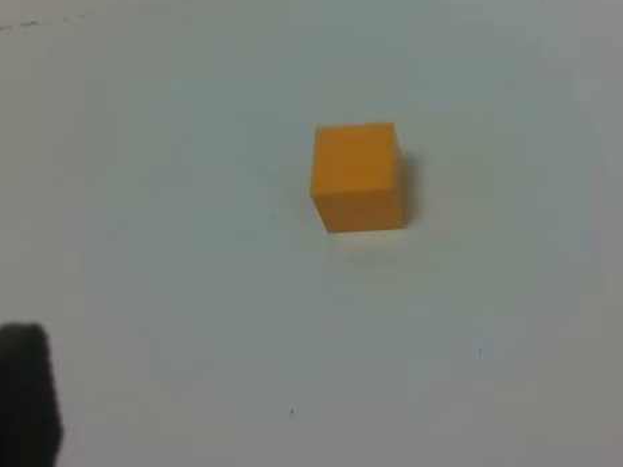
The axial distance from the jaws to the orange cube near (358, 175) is 24.4 cm.
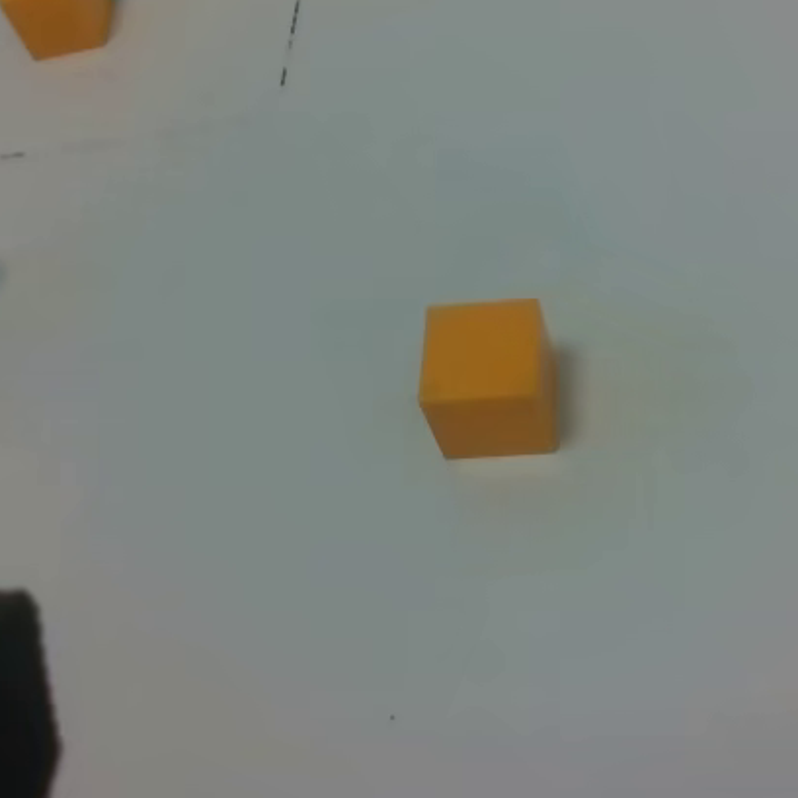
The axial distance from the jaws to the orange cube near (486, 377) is 24.4 cm.
